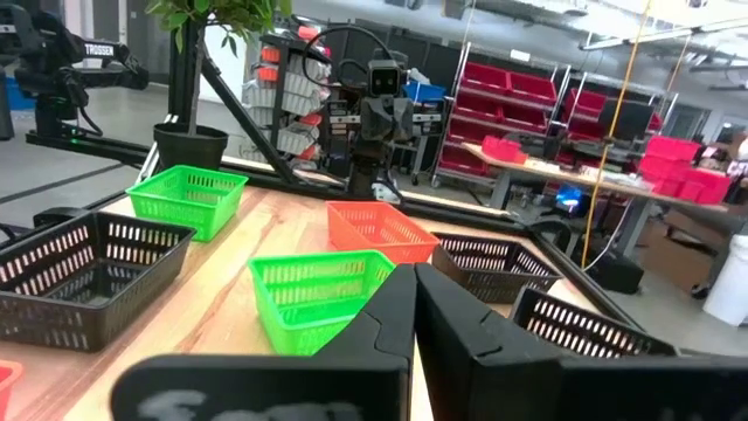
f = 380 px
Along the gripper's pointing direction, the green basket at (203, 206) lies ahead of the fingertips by 335 millimetres.
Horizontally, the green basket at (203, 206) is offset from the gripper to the left.
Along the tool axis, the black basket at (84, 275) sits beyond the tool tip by 231 millimetres.
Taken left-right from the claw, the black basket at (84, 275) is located 300 millimetres left.
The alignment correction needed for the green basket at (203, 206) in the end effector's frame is 219 millimetres left and 97 millimetres down.
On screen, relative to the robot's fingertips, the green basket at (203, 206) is higher.
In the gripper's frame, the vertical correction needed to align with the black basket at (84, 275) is 133 millimetres down.
